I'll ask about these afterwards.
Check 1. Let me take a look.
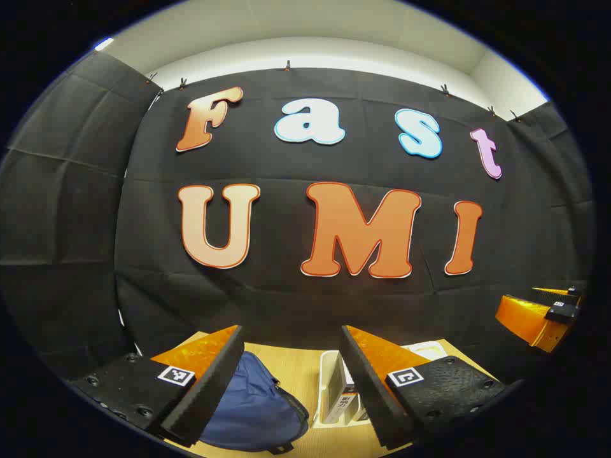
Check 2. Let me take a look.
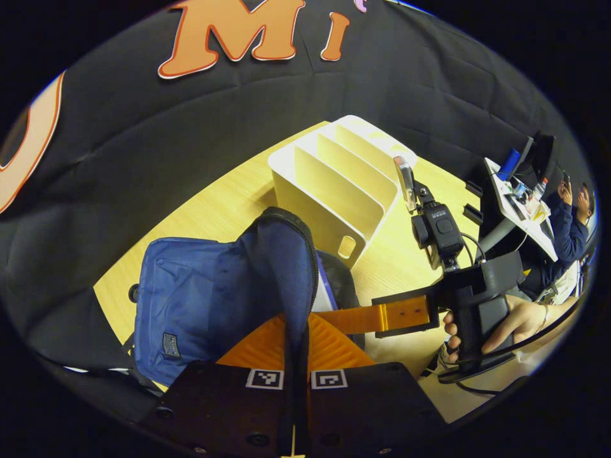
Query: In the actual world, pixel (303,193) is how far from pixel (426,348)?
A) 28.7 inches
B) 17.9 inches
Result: B) 17.9 inches
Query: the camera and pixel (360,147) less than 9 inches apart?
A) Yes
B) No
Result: B) No
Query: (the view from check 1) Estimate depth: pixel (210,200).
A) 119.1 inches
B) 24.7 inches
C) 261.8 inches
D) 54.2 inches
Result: B) 24.7 inches
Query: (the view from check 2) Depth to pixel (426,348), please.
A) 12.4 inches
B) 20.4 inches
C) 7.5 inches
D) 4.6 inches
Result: A) 12.4 inches
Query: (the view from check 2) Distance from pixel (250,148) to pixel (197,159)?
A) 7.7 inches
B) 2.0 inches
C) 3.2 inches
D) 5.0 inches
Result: A) 7.7 inches
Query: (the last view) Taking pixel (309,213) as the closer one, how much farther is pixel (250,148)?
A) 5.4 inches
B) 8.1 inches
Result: B) 8.1 inches
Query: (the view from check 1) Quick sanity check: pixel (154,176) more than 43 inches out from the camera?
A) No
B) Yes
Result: A) No
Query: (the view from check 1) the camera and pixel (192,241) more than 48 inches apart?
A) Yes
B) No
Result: B) No
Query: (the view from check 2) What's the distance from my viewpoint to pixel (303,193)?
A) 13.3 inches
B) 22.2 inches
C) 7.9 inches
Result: A) 13.3 inches
